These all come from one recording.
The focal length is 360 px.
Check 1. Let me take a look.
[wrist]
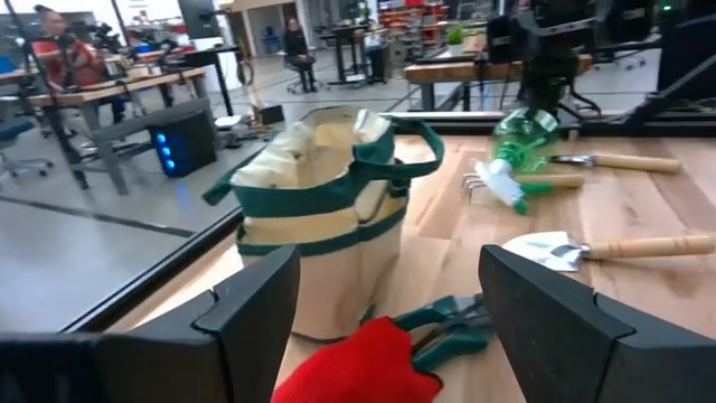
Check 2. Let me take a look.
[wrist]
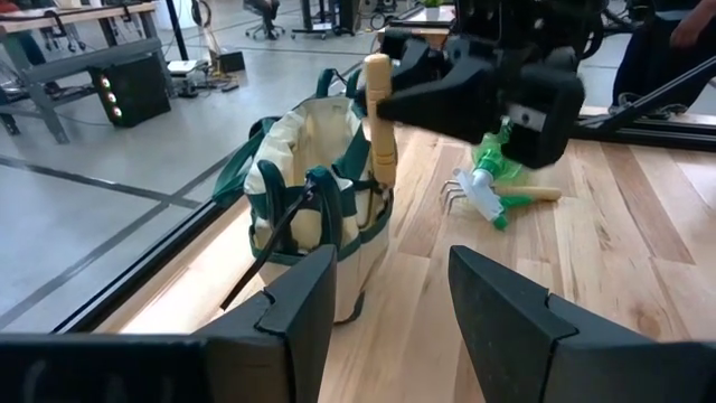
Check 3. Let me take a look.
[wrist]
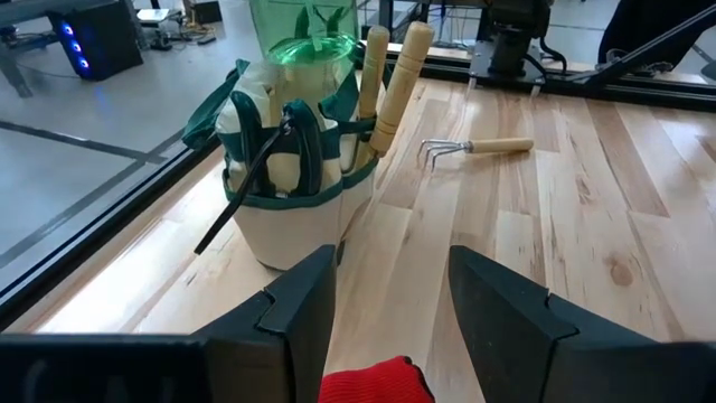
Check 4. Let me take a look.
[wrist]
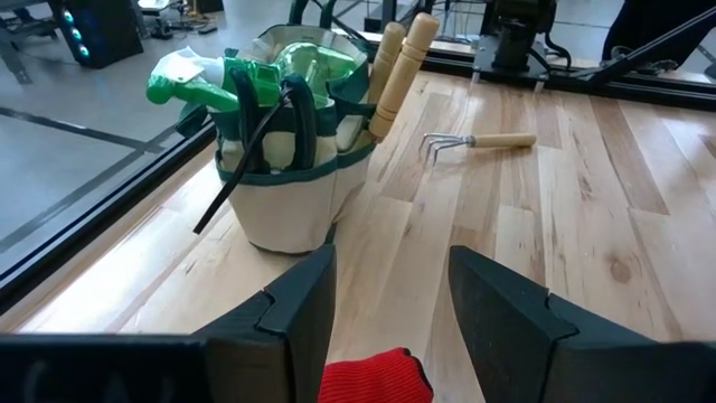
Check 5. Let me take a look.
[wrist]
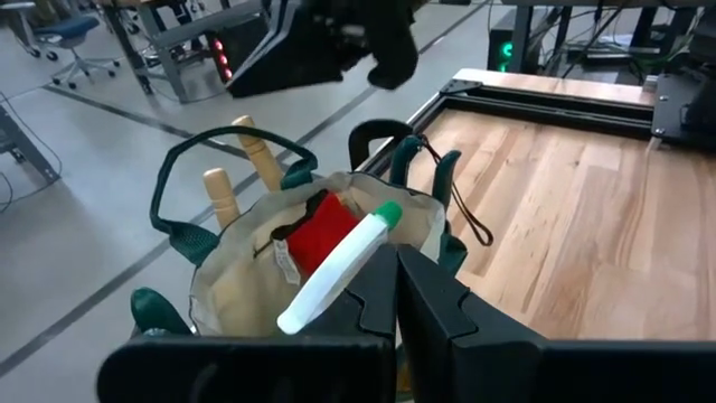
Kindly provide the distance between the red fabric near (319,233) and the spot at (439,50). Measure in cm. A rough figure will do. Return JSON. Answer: {"result_cm": 341}
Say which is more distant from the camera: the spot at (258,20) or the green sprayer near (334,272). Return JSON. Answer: {"result": "spot at (258,20)"}
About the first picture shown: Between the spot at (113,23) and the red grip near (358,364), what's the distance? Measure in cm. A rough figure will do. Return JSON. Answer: {"result_cm": 468}
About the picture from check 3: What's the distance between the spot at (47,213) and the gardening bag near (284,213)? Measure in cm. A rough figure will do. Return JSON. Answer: {"result_cm": 198}
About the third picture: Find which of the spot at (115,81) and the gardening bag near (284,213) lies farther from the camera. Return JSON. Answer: {"result": "spot at (115,81)"}
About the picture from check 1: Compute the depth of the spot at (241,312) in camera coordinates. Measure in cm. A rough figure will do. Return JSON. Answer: {"result_cm": 7}
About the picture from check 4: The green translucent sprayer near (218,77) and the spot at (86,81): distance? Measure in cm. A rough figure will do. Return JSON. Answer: {"result_cm": 314}
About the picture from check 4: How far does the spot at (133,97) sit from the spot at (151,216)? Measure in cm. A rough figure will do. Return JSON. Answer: {"result_cm": 258}
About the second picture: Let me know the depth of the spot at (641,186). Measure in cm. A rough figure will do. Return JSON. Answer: {"result_cm": 50}
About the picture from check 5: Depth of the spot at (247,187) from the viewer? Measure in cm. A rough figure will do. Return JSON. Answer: {"result_cm": 204}
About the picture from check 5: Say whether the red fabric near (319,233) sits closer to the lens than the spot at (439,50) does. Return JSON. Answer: {"result": true}
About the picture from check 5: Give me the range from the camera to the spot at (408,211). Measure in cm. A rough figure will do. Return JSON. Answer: {"result_cm": 27}
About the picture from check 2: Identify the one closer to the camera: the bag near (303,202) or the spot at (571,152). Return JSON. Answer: {"result": "bag near (303,202)"}
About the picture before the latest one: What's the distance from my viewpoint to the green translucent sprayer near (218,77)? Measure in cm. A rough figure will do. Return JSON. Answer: {"result_cm": 25}
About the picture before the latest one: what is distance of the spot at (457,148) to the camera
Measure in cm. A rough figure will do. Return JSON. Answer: {"result_cm": 48}
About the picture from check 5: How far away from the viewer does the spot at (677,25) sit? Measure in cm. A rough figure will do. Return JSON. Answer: {"result_cm": 207}
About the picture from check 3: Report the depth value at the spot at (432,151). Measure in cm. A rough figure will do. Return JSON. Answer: {"result_cm": 48}
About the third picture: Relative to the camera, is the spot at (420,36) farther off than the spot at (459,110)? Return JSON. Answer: {"result": false}
